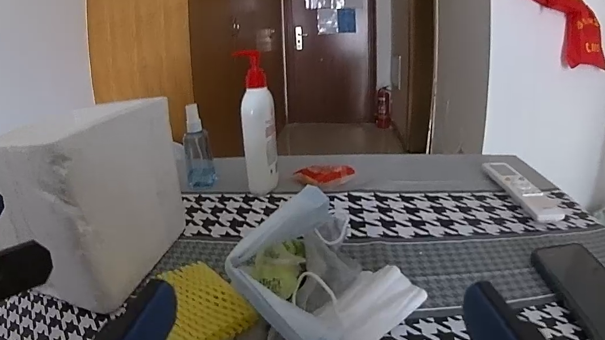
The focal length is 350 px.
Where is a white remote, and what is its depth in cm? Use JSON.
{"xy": [523, 190], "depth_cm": 42.5}
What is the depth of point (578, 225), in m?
0.36
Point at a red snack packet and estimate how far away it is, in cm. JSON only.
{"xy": [324, 173], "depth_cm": 49.3}
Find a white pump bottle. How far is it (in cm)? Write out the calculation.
Location: (258, 132)
Endpoints: (240, 123), (275, 120)
Span in the image = sqrt((275 - 240)^2 + (123 - 120)^2) = 35 px
True span ≈ 4.7 cm
Distance from the camera = focal length * true span / span in the image = 350 * 4.7 / 35 = 47.0 cm
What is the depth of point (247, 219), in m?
0.42
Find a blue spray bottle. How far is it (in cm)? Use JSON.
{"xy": [198, 153], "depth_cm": 49.6}
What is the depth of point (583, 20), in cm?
100.9
